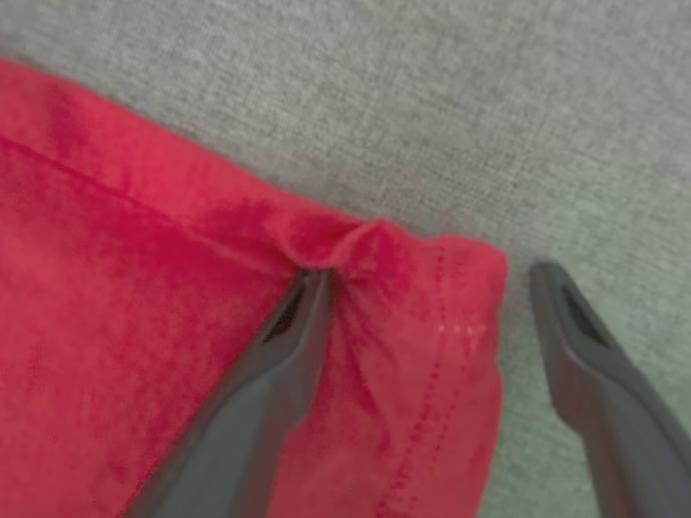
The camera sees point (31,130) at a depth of 8.8cm.
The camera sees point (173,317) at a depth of 9.5cm.
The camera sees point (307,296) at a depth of 9.1cm.
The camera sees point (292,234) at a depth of 9.1cm.
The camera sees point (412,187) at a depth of 9.4cm.
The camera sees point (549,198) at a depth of 9.6cm.
